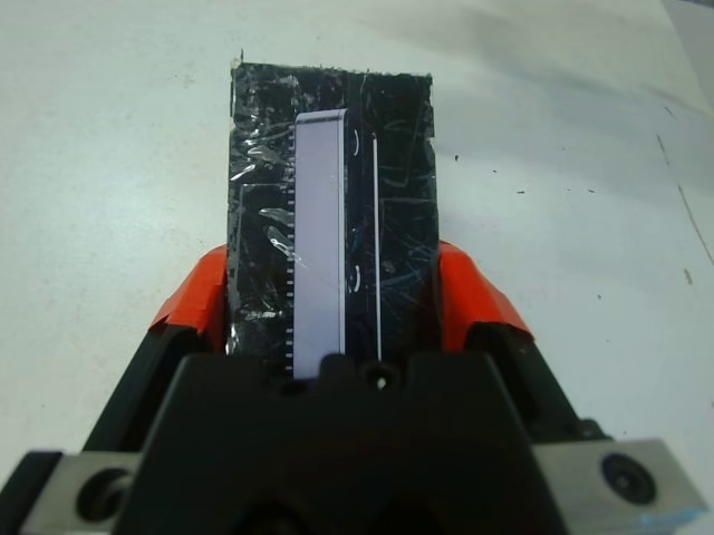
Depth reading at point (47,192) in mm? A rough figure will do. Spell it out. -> one hundred one millimetres
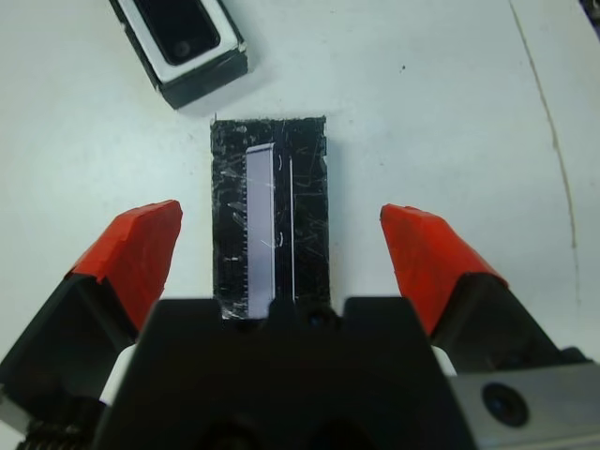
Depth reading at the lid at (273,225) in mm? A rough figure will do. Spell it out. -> one hundred thirty-two millimetres
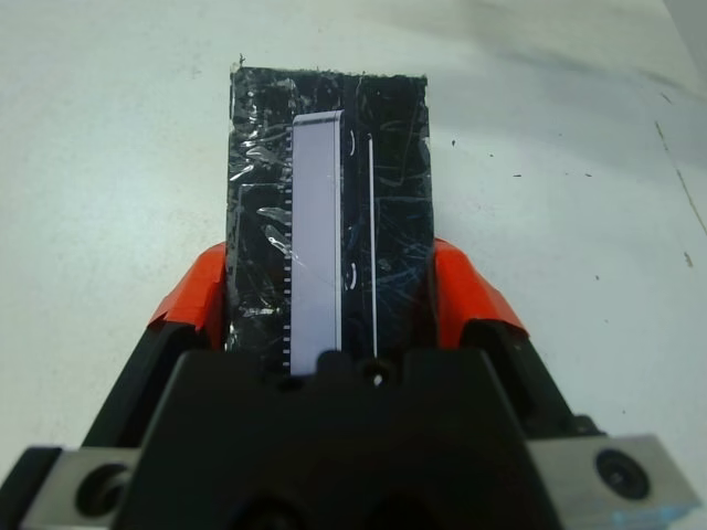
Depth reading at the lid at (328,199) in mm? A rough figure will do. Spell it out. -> one hundred three millimetres
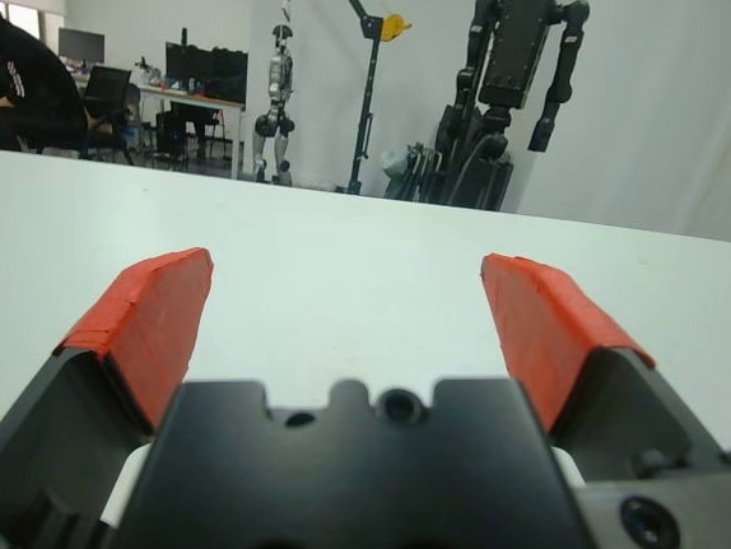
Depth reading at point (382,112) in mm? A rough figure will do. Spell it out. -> three thousand one hundred seventy-six millimetres
